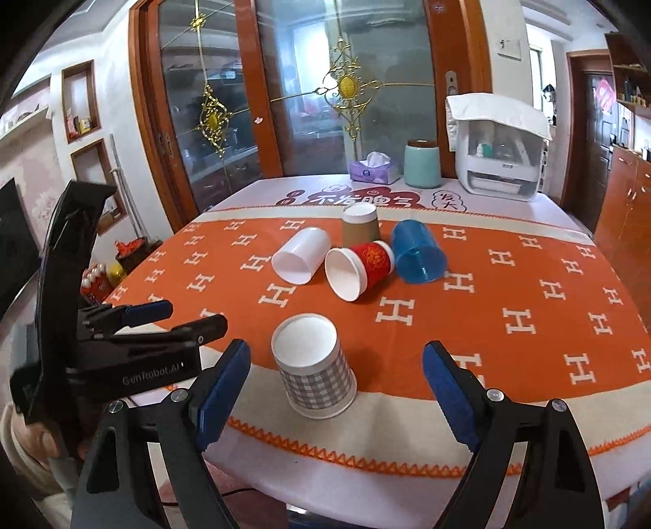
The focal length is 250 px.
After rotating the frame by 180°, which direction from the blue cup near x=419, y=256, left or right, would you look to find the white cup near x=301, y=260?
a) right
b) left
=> a
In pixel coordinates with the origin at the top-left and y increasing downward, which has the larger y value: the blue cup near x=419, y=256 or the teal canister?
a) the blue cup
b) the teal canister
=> a
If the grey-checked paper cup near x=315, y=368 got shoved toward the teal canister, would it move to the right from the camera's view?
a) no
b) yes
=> b
